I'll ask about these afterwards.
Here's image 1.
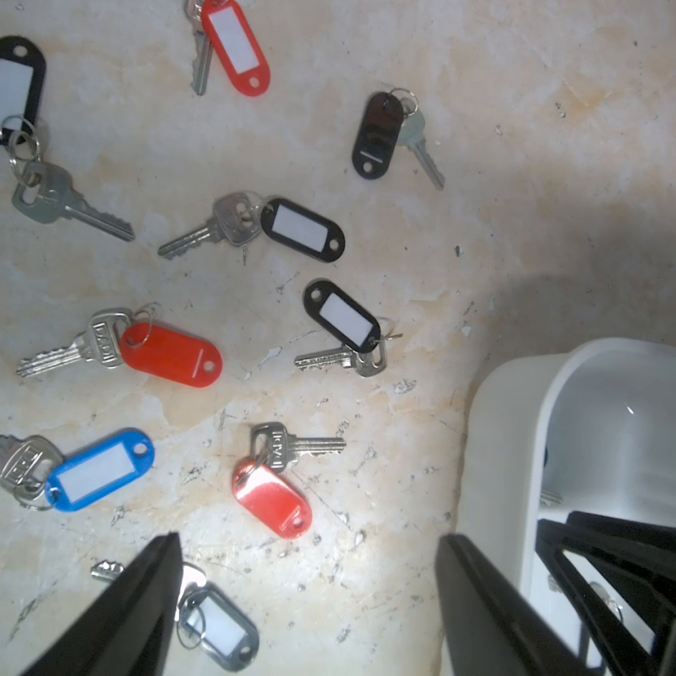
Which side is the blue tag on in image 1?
left
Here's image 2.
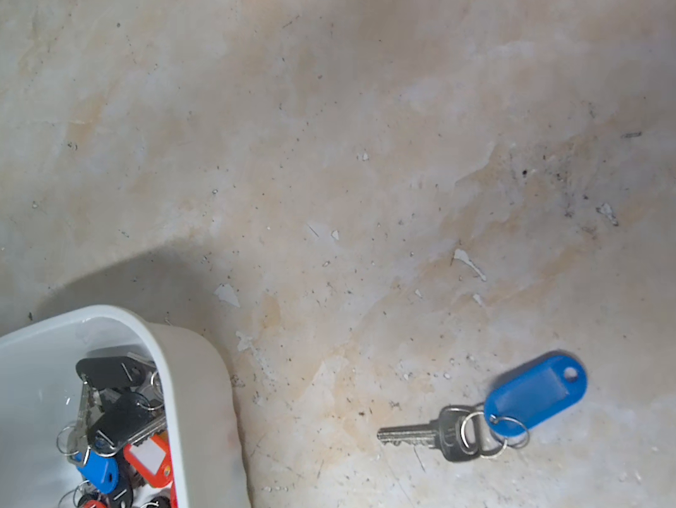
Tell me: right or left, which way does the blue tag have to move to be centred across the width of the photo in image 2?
left
